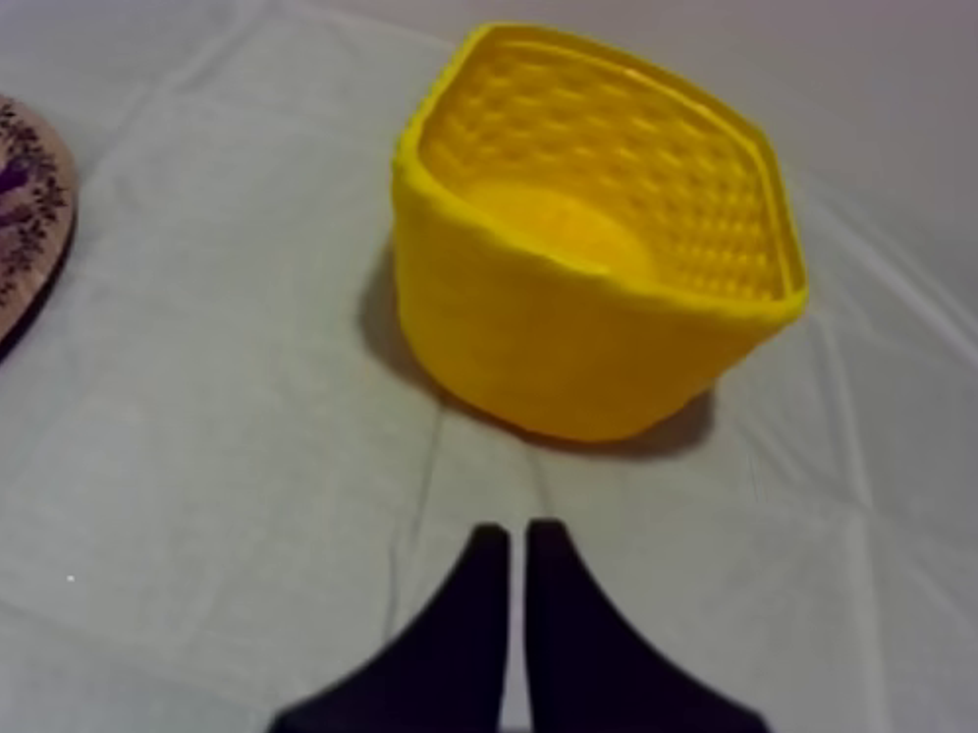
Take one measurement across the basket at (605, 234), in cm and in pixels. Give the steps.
Physical size ≈ 15.7 cm
Edge pixels: (397, 152), (766, 337)
Size in pixels = sqrt((766 - 397)^2 + (337 - 152)^2) = 413 px
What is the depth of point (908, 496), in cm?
40.5
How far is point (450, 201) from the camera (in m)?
0.26
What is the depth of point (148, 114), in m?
0.40
